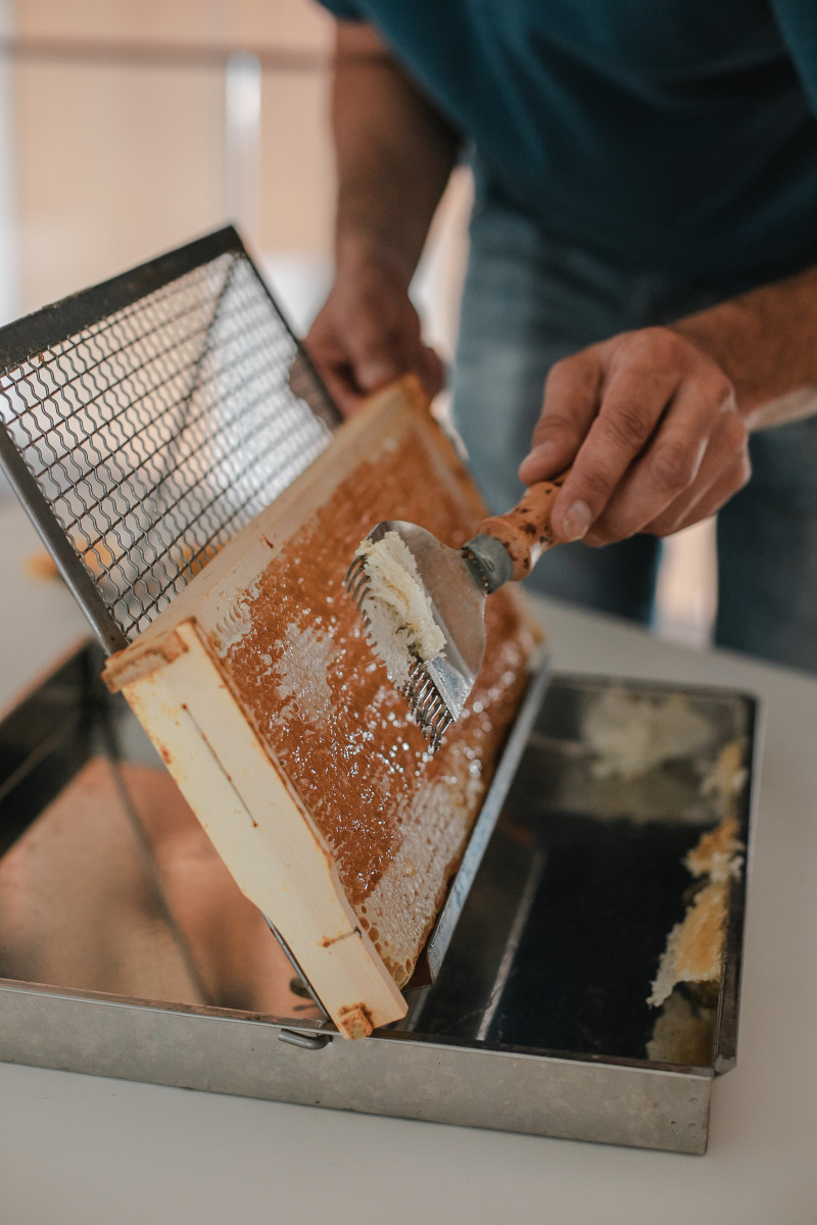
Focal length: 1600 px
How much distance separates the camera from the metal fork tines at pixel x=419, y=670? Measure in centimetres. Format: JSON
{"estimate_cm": 65.8}
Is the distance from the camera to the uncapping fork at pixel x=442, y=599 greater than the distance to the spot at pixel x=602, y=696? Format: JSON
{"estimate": false}
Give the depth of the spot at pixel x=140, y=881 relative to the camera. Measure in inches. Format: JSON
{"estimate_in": 29.7}
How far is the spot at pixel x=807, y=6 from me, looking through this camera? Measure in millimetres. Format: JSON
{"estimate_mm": 792}
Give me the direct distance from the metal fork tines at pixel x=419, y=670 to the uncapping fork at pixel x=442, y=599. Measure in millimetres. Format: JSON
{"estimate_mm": 31}
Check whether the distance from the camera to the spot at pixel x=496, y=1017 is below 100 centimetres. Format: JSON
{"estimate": true}
